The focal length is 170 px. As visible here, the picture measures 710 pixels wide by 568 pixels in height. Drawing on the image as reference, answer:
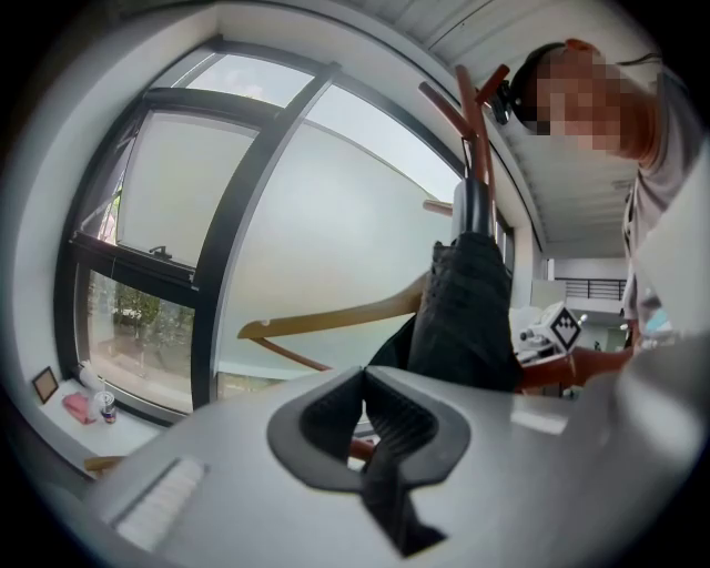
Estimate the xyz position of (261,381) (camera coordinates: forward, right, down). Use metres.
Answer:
(0.646, -0.443, 0.446)

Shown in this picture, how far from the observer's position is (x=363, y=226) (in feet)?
2.73

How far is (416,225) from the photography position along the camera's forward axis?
0.99 metres

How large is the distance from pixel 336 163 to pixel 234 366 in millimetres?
1081

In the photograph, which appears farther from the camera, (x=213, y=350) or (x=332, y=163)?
(x=332, y=163)

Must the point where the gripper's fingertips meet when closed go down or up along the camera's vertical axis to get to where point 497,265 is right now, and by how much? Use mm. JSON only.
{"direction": "up", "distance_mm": 68}

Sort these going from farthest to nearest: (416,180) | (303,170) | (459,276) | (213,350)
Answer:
(416,180) > (303,170) > (213,350) > (459,276)

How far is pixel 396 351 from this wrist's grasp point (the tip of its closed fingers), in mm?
22

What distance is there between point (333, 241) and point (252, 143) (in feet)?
1.81

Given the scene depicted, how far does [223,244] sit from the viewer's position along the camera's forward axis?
0.47 m

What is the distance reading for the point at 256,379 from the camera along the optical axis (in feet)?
2.09

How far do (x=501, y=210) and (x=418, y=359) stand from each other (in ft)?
7.82

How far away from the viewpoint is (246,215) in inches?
21.15

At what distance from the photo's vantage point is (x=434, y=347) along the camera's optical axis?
0.10 meters

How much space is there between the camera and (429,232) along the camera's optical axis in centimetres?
104.6

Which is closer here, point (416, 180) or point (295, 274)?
point (295, 274)

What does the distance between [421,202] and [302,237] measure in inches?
31.62

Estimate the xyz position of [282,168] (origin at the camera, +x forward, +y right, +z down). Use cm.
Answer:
(64.3, -34.7, -53.6)

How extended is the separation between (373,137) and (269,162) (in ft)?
2.38

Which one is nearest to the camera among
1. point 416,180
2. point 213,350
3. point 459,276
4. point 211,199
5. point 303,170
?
point 459,276

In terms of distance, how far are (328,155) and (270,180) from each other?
1.080ft

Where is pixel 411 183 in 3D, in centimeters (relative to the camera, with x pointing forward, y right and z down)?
(97.0, 34.7, -65.8)

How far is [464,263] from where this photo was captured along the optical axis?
10.6cm

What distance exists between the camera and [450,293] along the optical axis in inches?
3.69

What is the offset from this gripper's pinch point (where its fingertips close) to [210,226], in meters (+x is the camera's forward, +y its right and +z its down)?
(0.348, -0.524, -0.255)

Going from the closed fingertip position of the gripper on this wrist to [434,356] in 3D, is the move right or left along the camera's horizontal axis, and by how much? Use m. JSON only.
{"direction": "right", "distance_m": 0.044}

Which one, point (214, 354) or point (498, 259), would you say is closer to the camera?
point (498, 259)
